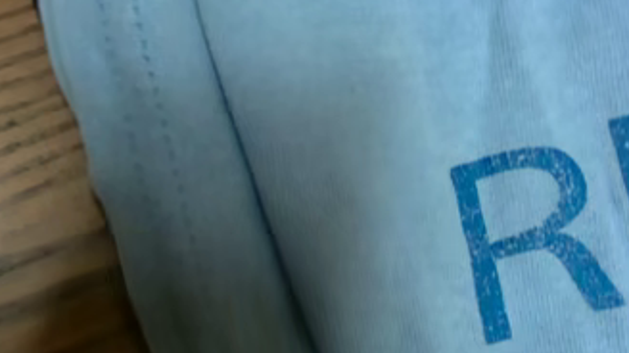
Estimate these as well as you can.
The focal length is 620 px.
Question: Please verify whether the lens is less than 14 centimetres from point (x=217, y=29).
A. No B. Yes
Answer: B

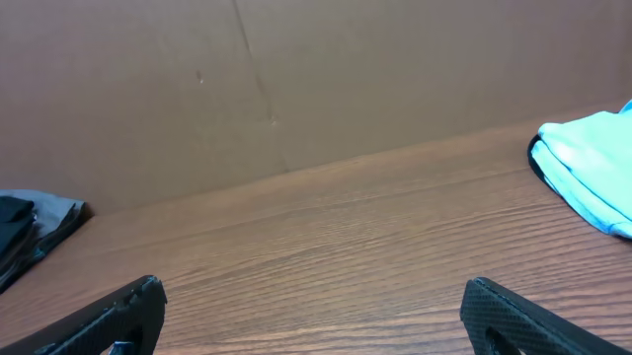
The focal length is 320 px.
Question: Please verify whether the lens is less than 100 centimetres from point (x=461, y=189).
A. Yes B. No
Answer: A

